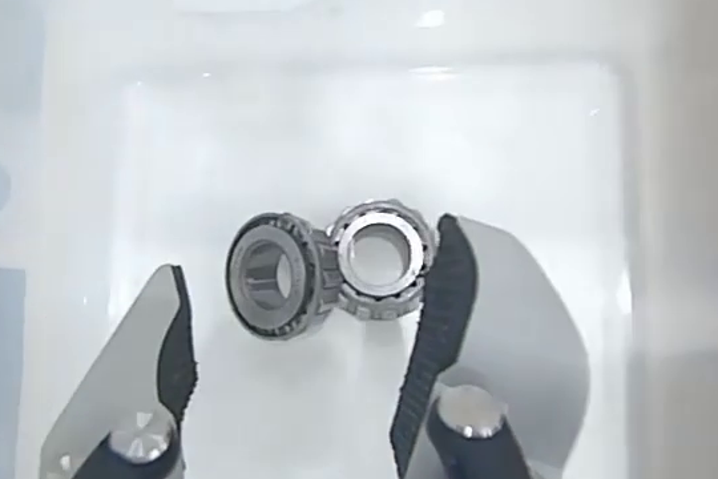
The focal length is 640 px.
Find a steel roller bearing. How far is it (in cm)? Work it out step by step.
Location: (281, 269)
Opposite edges: (283, 213), (283, 338)
Span in pixels = 338 − 213 = 125 px
True span ≈ 3.6 cm
Depth = focal length × true span / span in pixels = 640 × 3.6 / 125 = 18.4 cm
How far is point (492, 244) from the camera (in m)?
0.109
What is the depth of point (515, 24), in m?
0.190
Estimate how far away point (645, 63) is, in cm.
19.1
